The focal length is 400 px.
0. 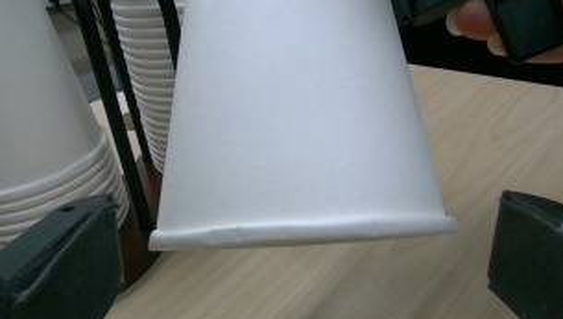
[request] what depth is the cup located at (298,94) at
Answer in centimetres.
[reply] 8.7
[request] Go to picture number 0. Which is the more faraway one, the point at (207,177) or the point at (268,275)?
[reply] point at (268,275)
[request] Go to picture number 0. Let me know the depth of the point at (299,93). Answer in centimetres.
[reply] 8.7
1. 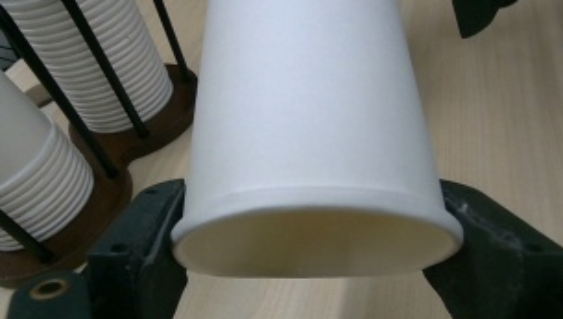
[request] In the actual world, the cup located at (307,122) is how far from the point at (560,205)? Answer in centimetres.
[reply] 19.5
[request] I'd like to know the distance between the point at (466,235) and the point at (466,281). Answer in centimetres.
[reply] 0.9
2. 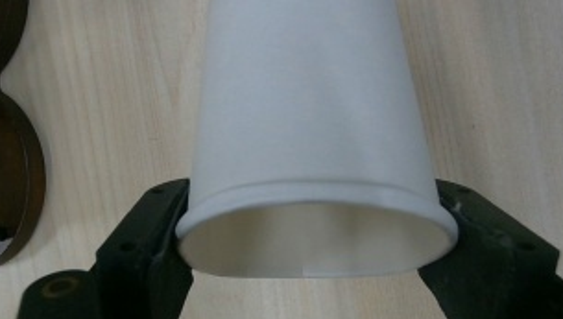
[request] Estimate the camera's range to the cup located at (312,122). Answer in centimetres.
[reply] 6.2
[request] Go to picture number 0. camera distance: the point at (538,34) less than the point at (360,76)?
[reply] No.
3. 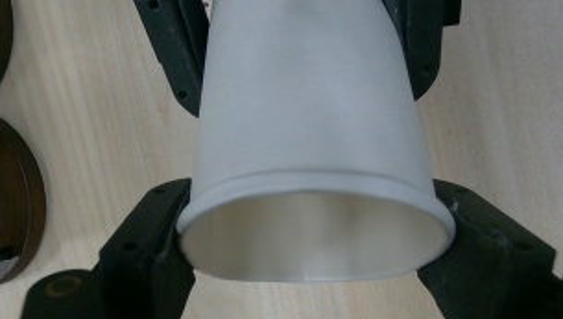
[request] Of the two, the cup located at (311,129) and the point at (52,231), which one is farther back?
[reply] point at (52,231)
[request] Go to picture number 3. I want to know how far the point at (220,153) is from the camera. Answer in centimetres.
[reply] 6.7
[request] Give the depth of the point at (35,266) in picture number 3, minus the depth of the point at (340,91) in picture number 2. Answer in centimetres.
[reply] 15.7
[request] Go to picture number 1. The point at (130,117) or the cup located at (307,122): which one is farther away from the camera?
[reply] point at (130,117)
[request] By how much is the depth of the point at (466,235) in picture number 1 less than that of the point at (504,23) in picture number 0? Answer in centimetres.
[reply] 6.0
